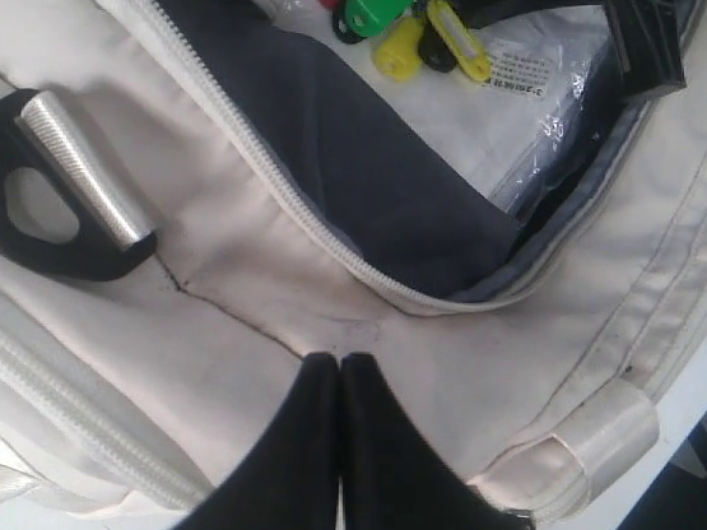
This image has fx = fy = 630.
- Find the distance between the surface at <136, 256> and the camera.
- Around 6.1 inches
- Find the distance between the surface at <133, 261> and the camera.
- Around 6.1 inches
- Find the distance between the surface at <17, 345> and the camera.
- Around 5.1 inches
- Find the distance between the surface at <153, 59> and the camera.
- Around 5.9 inches
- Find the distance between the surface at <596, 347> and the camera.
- Around 9.3 inches
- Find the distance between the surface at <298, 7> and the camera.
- Around 11.4 inches
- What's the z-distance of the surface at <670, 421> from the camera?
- Around 18.1 inches
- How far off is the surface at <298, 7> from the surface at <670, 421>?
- Around 14.9 inches
